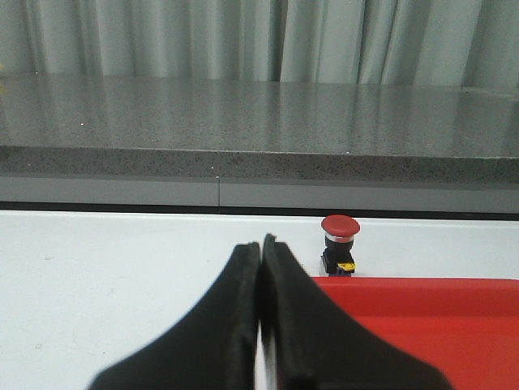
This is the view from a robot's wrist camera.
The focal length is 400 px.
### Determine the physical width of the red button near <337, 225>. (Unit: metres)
0.037m.

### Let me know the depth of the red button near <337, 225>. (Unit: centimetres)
40.6cm.

